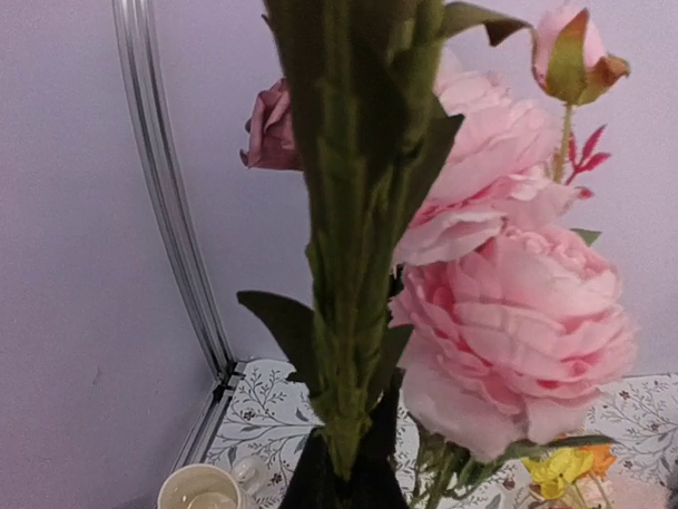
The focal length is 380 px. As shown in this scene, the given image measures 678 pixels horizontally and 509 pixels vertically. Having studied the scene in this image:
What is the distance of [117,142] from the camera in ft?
1.119

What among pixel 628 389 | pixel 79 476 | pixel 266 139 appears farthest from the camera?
pixel 628 389

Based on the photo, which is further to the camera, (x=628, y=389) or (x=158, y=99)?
(x=628, y=389)

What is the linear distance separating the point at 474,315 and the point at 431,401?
0.025 m

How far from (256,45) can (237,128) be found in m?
0.092

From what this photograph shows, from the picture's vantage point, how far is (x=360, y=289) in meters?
0.061

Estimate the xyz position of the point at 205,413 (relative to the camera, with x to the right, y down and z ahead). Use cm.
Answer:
(-20.2, 24.1, 51.7)

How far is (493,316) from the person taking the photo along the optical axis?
0.083 metres

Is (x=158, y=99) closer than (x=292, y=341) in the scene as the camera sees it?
No

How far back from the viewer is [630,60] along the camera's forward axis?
10.10 inches

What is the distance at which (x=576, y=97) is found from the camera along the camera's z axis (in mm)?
94

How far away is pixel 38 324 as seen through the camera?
0.260 m

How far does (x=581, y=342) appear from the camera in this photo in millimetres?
77

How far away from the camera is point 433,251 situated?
91 mm

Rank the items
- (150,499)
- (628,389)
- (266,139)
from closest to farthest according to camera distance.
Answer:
(266,139)
(150,499)
(628,389)

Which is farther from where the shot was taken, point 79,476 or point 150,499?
point 150,499

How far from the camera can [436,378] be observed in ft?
0.304

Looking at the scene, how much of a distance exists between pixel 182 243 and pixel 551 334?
45.3 cm

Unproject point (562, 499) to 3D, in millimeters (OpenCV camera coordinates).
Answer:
(247, 273, 310)

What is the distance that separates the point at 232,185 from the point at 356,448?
0.384m

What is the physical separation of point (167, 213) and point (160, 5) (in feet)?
0.797

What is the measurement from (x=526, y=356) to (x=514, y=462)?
1.454 ft

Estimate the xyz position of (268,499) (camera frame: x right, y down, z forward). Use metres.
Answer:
(-0.084, 0.294, 0.386)
